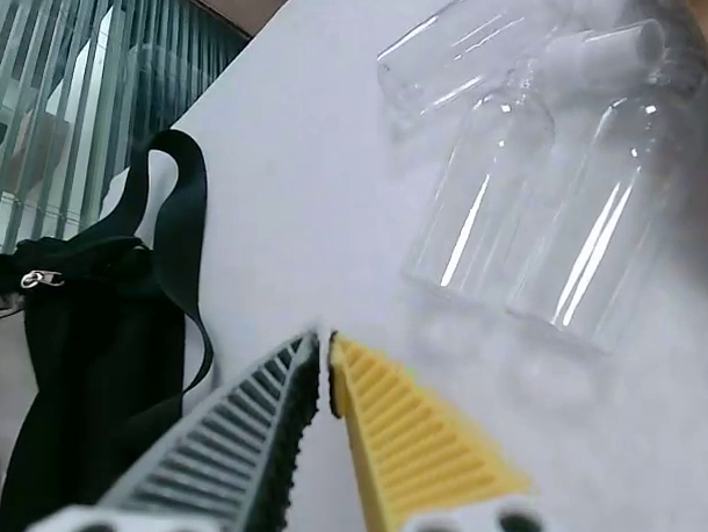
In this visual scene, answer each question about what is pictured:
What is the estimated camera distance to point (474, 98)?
0.268 metres

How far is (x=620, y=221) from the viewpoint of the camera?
21.0 centimetres

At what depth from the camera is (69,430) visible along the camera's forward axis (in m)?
0.294

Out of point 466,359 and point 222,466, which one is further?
point 466,359

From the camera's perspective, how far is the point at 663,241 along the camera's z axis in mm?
198

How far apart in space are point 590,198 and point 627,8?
0.083 metres

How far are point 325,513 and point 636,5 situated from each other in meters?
0.261

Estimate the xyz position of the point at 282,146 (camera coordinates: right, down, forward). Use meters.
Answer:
(-0.047, -0.079, 0.347)

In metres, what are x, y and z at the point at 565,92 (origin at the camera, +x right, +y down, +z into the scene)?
(0.094, -0.077, 0.235)

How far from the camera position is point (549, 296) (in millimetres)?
217

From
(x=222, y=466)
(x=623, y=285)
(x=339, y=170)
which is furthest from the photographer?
(x=339, y=170)

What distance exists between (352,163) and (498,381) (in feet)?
0.491

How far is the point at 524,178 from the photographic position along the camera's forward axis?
0.786 ft

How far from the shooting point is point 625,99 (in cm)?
22.0

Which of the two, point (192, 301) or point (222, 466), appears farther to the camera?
point (192, 301)

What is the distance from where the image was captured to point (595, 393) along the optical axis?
19.6cm

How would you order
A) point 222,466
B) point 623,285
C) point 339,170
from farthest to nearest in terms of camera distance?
1. point 339,170
2. point 623,285
3. point 222,466

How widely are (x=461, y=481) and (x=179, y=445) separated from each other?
0.048m

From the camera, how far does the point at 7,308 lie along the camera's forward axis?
0.333 m

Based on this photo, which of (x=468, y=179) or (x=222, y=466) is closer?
(x=222, y=466)

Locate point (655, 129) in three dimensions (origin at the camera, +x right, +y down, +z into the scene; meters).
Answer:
(0.119, -0.054, 0.210)

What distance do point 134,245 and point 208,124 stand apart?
0.375 ft
